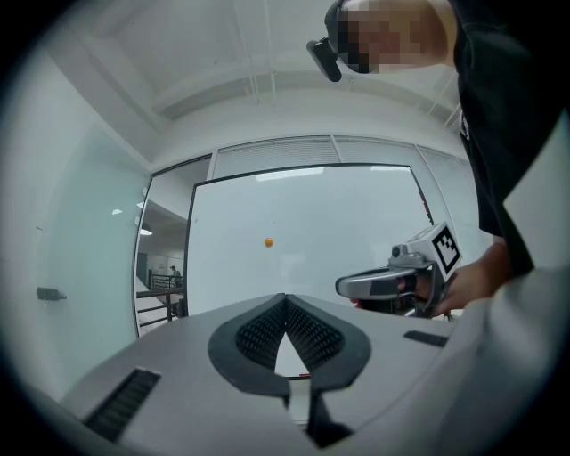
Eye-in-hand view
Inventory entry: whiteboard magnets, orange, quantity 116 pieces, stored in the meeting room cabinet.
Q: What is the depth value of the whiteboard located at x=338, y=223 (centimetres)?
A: I'd say 51 cm.
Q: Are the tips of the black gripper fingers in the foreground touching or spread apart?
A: Touching
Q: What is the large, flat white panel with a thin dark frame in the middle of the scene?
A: A whiteboard
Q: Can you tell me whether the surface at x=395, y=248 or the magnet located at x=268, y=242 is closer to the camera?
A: That would be the surface at x=395, y=248.
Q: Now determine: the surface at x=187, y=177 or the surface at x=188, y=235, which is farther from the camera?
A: That would be the surface at x=187, y=177.
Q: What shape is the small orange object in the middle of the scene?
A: Round
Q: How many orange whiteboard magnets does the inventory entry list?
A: The entry lists 116 pieces.
